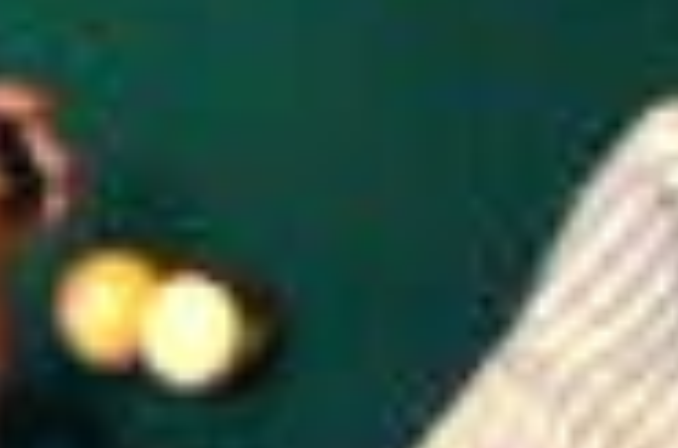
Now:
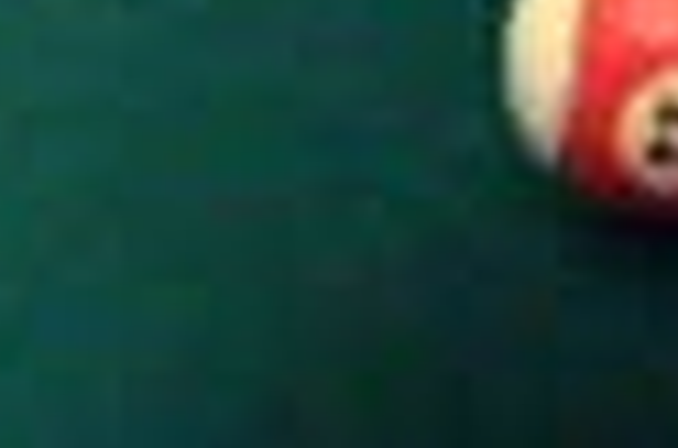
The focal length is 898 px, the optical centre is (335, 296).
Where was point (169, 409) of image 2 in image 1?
out of view
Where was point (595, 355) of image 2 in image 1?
out of view
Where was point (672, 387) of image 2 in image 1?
out of view
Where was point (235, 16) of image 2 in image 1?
out of view
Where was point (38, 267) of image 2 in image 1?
out of view
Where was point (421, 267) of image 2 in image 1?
out of view
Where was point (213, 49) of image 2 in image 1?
out of view
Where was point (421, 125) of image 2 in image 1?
out of view
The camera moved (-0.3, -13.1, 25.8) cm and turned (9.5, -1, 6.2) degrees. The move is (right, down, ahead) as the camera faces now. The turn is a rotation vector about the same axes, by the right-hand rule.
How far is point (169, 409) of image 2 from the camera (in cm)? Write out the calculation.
Same point in image 1: out of view, so can't triangulate
Estimated depth ≈ 24.7 cm
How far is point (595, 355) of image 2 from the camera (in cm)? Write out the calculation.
Same point in image 1: out of view, so can't triangulate
Estimated depth ≈ 18.0 cm
